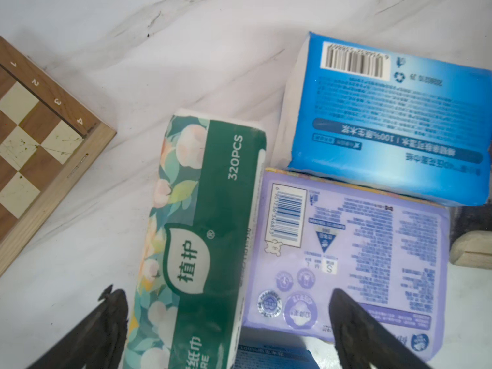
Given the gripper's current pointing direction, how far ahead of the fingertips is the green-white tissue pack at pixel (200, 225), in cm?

~2.6 centimeters

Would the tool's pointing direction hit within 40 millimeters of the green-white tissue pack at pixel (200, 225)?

Yes

